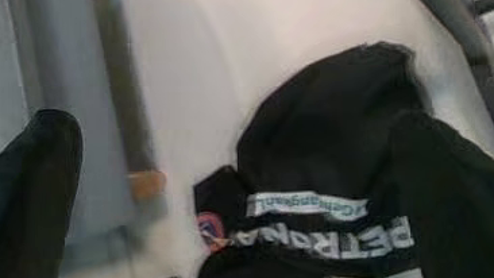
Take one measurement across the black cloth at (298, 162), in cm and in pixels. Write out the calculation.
Actual size: about 23.1 cm
Opposite edges: (277, 90), (333, 276)
Apparent size = sqrt((333 - 277)^2 + (276 - 90)^2) = 194 px
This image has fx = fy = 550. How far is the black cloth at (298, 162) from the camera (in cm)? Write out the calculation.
Depth = focal length * actual size / apparent size = 550 * 23.1 / 194 = 65.5 cm
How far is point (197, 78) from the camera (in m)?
0.789
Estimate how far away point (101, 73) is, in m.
0.674
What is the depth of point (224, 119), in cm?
75.7
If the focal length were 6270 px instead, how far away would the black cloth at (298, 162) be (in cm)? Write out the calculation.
Depth = focal length * actual size / apparent size = 6270 * 23.1 / 194 = 746.6 cm
